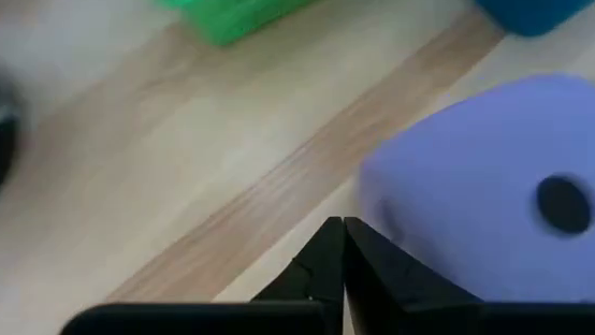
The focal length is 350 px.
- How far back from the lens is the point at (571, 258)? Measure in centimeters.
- 8.3 cm or so.
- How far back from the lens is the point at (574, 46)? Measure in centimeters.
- 18.5 cm or so.
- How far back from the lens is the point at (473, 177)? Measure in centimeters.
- 9.4 cm or so.
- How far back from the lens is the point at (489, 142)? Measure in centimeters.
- 9.5 cm or so.
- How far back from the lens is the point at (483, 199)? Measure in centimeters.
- 9.2 cm or so.
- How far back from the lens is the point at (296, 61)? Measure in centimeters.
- 19.2 cm or so.
